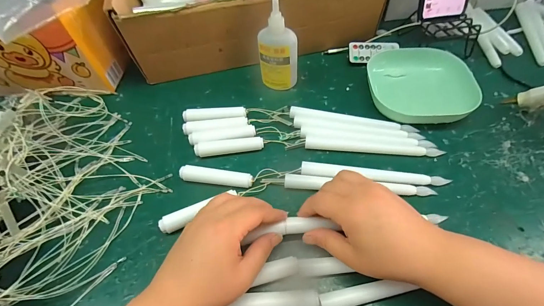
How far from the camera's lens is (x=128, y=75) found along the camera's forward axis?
1.606ft

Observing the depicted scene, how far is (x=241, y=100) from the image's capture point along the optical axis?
17.25 inches

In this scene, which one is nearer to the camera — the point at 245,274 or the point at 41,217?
the point at 245,274

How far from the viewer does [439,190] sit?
317 mm

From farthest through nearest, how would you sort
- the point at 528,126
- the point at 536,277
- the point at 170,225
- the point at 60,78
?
the point at 60,78 → the point at 528,126 → the point at 170,225 → the point at 536,277

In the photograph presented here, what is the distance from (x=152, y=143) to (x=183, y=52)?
0.501ft

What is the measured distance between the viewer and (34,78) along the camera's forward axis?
44.8 centimetres

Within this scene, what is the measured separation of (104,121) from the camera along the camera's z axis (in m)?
0.420

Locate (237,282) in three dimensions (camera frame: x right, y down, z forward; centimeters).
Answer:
(-2.9, 10.9, 22.8)

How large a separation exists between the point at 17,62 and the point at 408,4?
0.654m

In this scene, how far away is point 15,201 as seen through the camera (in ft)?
0.977

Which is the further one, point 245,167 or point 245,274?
point 245,167

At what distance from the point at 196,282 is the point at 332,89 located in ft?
1.125

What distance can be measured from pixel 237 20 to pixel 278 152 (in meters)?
0.207

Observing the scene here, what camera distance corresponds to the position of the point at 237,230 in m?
0.232

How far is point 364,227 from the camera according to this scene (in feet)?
0.740

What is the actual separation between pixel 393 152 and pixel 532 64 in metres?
0.321

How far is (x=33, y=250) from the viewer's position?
0.946 feet

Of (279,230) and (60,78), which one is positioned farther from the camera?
(60,78)

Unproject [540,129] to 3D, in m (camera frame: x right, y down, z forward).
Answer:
(0.363, -0.031, 0.362)

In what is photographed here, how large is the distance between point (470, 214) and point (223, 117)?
1.086 ft

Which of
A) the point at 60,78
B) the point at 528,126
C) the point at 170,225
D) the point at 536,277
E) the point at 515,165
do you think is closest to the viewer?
the point at 536,277

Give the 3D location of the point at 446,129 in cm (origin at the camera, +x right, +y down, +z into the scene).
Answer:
(24.0, -3.2, 37.2)
